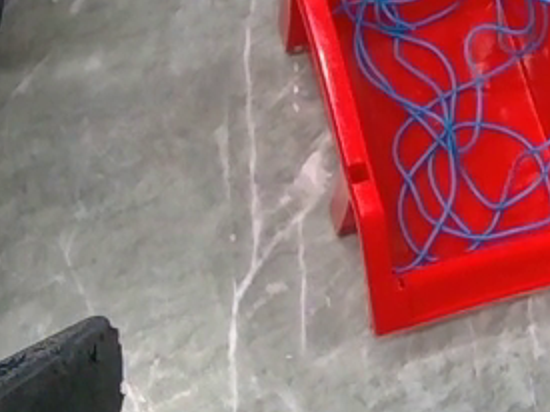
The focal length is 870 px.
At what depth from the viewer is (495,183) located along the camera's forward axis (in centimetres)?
39.3

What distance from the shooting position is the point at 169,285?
0.383 meters

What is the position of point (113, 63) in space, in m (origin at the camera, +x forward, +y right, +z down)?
(0.407, -0.071, -0.064)

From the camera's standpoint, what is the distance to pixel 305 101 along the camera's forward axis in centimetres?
40.5

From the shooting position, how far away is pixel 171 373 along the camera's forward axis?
374 millimetres

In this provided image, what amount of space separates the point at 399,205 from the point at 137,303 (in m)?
0.122

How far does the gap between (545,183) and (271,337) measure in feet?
0.471

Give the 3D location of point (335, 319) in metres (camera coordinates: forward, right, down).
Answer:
(0.380, 0.028, 0.050)

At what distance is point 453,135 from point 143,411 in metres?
0.178

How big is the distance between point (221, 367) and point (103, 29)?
0.162 m

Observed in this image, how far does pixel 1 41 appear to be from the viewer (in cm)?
40.9

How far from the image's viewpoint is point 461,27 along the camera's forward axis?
16.29 inches

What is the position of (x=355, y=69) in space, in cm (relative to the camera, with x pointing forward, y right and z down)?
(40.4, 3.9, -6.4)

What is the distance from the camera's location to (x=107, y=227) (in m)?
0.389

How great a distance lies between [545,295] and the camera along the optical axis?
1.260 ft

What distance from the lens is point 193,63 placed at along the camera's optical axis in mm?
408
